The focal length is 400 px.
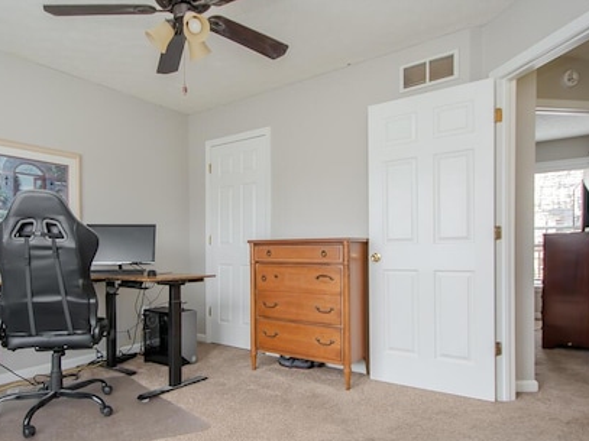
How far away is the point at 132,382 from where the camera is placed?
280 centimetres

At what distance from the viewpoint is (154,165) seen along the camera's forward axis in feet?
13.3

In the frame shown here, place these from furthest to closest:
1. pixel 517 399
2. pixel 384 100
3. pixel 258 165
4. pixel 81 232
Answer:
1. pixel 258 165
2. pixel 384 100
3. pixel 517 399
4. pixel 81 232

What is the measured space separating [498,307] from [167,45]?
2599 millimetres

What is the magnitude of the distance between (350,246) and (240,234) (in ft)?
4.77

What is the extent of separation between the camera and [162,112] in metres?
4.20

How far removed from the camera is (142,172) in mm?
3922

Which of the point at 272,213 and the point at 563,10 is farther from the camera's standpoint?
the point at 272,213

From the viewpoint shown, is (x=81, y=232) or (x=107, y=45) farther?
(x=107, y=45)

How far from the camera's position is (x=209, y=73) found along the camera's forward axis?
3465 mm

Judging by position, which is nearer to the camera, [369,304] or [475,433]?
[475,433]

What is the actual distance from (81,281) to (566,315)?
14.6ft

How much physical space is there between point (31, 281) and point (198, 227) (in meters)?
2.37

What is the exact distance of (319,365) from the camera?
10.9 ft

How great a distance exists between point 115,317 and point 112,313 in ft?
0.91

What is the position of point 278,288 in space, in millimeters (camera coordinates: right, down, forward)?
(-144, 549, 3131)

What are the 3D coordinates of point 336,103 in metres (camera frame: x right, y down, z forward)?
(0.33, -1.00, 3.59)

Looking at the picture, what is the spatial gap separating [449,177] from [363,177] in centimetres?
72

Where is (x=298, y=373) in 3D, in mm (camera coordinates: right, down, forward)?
(20, 1237, 3122)

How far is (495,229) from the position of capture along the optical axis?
2.74m

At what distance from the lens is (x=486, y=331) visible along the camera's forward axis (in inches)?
106

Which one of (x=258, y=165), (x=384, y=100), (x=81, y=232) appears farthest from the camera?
(x=258, y=165)

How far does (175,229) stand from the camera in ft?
13.9
